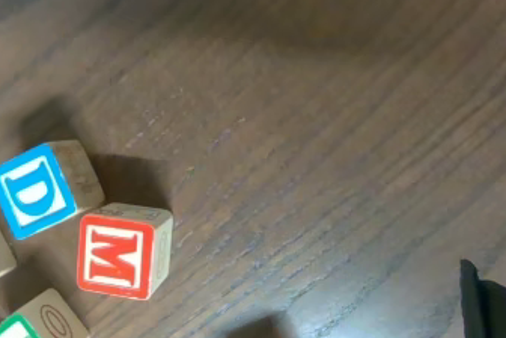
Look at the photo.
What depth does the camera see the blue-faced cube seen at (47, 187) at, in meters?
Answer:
Approximately 0.192 meters
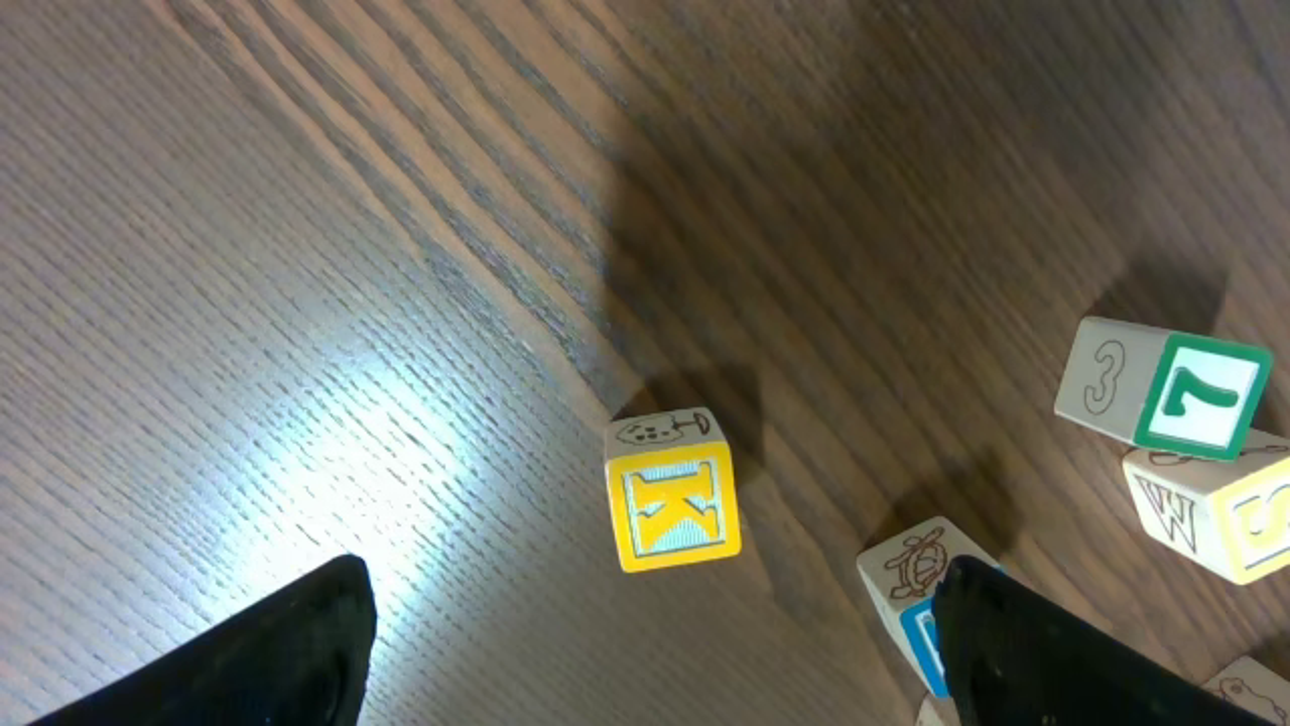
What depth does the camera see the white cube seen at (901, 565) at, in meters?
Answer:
Approximately 0.183 meters
